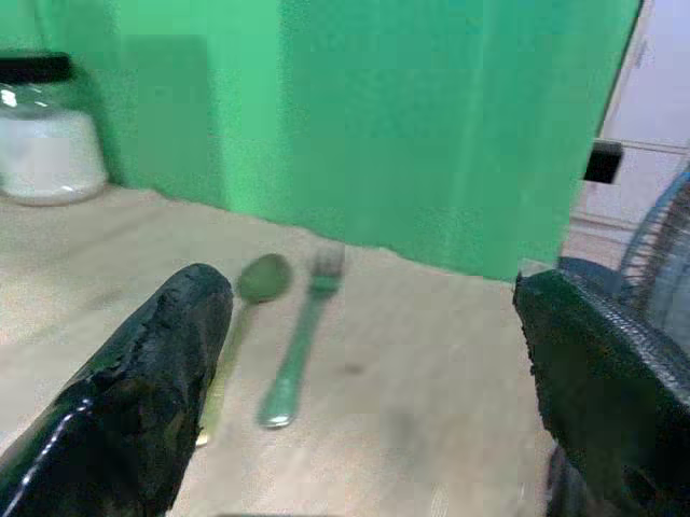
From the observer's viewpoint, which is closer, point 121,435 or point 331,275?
point 121,435

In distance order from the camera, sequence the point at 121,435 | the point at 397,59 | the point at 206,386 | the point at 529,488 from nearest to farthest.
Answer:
the point at 121,435, the point at 206,386, the point at 529,488, the point at 397,59

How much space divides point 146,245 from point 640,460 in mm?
438

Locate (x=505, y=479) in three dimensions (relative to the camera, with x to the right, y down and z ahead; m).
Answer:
(0.081, 0.115, 0.221)

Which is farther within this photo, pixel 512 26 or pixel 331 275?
pixel 331 275

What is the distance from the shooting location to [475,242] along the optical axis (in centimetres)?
37.1

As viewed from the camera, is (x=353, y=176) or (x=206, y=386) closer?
(x=206, y=386)

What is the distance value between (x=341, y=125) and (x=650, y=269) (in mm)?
303

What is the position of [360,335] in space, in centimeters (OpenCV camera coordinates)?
(1.0, 5.8, 31.1)

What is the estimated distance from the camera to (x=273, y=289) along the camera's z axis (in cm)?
34.9

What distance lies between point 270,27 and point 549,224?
0.288 meters

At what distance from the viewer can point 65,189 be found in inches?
19.98

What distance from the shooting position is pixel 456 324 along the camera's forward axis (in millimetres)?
327

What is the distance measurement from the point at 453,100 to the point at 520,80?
4.9cm

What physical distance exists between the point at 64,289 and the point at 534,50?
398mm

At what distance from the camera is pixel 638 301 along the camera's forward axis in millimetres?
395

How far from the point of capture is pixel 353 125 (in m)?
0.381

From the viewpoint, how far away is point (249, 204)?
48.0 cm

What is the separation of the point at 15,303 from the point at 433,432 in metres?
0.324

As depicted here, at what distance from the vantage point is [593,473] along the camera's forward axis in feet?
0.237

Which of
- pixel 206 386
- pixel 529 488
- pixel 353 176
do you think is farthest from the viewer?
pixel 353 176

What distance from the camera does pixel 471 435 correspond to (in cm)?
24.2

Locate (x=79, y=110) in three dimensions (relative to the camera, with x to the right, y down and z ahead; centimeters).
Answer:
(-30.9, -16.6, 50.4)
